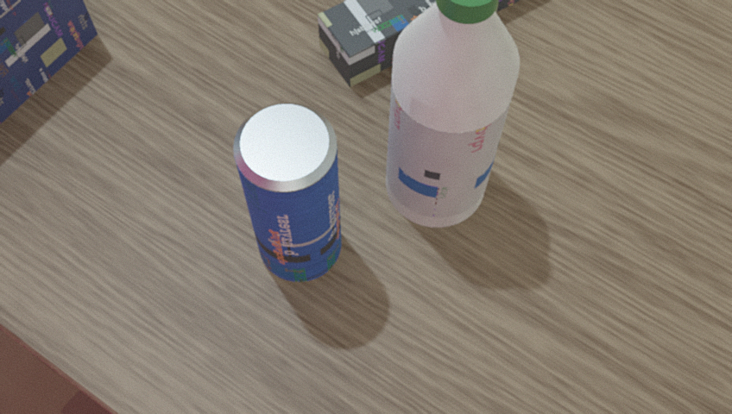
Q1. Along the viewing direction, how far away is the spot at (646, 160)?
A1. 591 millimeters

Q2. How do the spot at (496, 11) and the spot at (291, 235) compare, which is closer to the camera?
A2. the spot at (291, 235)

Q3. Which object lies further away from the lens, the spot at (224, 168) or the spot at (444, 87)?
A3. the spot at (224, 168)

Q4. The can located at (291, 188) is how far from the camera?
A4. 432 millimeters

